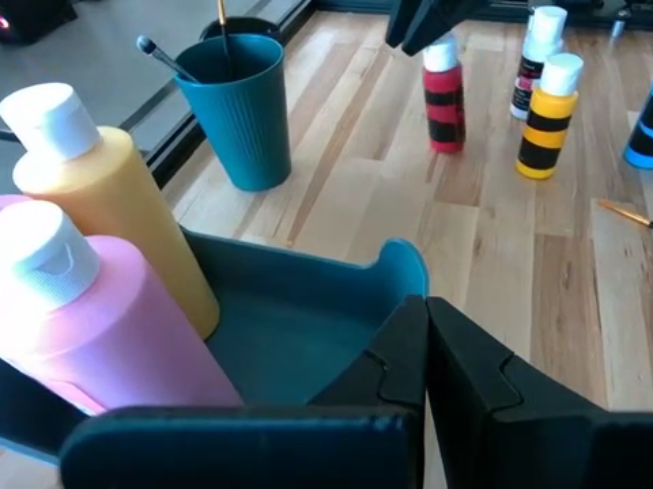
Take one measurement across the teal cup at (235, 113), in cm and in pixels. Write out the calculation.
Actual span ≈ 6.6 cm
Edge pixels: (194, 116), (285, 110)
Span in pixels = √((285 − 194)² + (116 − 110)²) = 91 px
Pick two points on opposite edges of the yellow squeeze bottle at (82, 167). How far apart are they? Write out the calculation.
Actual span ≈ 11.9 cm
Edge pixels: (3, 102), (198, 263)
Span in pixels = √((198 − 3)² + (263 − 102)²) = 253 px
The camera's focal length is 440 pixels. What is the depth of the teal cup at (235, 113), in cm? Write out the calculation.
Depth = focal length × actual span / span in pixels = 440 × 6.6 / 91 = 31.9 cm
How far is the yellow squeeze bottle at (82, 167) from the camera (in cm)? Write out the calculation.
Depth = focal length × actual span / span in pixels = 440 × 11.9 / 253 = 20.7 cm
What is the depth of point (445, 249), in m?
0.33
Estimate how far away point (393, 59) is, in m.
0.54
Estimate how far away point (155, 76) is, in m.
2.40
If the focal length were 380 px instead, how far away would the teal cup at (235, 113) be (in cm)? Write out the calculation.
Depth = focal length × actual span / span in pixels = 380 × 6.6 / 91 = 27.6 cm
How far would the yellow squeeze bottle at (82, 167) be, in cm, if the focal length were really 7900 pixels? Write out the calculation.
Depth = focal length × actual span / span in pixels = 7900 × 11.9 / 253 = 371.6 cm
